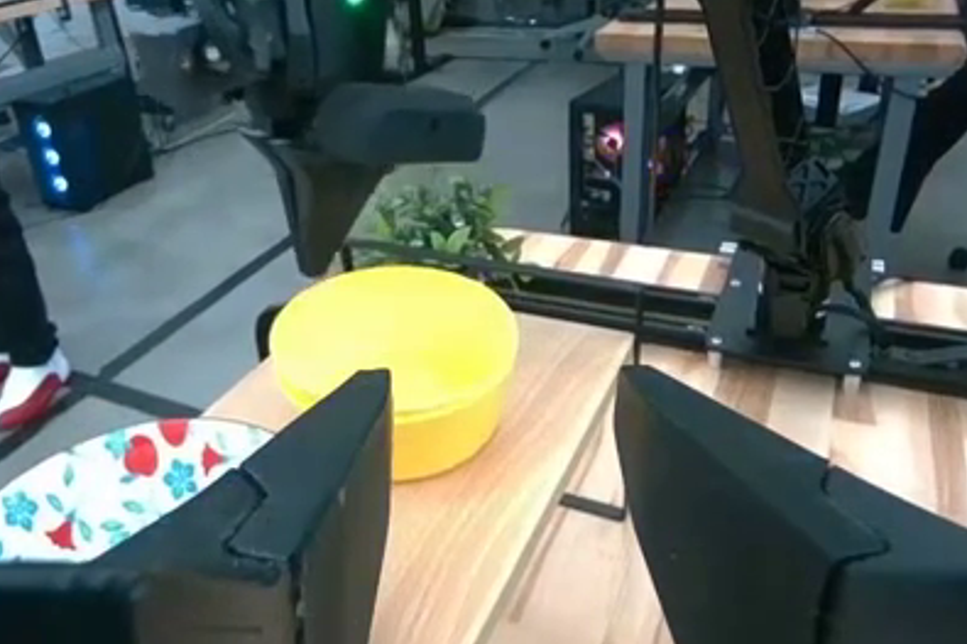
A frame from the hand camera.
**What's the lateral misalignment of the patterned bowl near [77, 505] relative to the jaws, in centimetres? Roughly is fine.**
I'd say 14 cm left.

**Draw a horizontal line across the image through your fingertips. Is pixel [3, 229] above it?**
Yes.

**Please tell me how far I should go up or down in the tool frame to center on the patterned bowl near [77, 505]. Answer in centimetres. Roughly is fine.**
Move the gripper 12 cm down.

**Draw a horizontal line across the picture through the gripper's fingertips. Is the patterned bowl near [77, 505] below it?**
Yes.

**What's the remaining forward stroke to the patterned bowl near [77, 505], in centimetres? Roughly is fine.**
Something like 14 cm.

